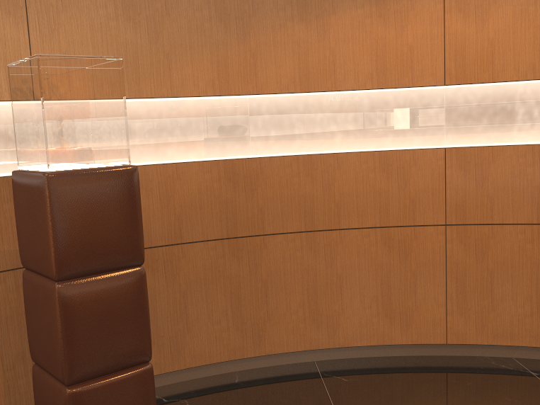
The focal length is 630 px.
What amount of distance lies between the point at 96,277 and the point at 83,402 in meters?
0.57

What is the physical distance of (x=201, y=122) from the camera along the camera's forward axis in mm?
3968

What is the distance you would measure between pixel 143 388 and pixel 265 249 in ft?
4.65

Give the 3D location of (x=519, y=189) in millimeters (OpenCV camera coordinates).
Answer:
(1618, -84, 4106)

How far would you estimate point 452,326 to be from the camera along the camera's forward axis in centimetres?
431

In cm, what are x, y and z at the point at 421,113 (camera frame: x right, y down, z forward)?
(99, -58, 416)

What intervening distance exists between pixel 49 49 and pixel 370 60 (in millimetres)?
1991

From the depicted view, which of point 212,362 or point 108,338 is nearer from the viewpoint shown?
point 108,338

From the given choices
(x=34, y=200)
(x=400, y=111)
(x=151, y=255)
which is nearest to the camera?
(x=34, y=200)

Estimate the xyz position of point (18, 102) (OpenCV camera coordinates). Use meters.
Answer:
(-1.17, -0.46, 2.90)

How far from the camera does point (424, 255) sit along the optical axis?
4269 millimetres

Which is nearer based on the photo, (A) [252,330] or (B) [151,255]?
(B) [151,255]

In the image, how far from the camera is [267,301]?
4220mm

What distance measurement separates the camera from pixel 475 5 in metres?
4.03

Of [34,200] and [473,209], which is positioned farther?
[473,209]

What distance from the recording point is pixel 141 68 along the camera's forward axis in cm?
378

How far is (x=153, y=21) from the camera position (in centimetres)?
379

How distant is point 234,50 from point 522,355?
9.21 feet

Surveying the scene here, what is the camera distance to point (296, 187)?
4175 mm

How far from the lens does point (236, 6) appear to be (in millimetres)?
3959

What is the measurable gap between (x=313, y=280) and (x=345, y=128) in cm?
105

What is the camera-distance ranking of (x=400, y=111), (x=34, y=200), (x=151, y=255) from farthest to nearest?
(x=400, y=111) > (x=151, y=255) > (x=34, y=200)

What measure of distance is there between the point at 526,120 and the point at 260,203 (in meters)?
1.78
